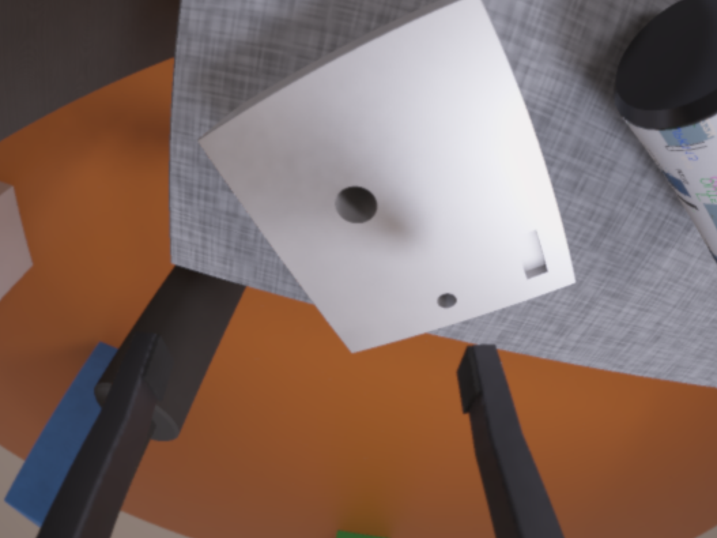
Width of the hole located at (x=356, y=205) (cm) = 1.5 cm
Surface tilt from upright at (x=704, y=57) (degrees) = 0°
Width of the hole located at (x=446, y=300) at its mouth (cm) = 0.8 cm
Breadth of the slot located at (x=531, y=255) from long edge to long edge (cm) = 0.9 cm
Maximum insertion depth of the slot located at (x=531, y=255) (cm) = 0.5 cm
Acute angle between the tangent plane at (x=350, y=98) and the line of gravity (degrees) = 90°
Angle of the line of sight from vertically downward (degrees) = 38°
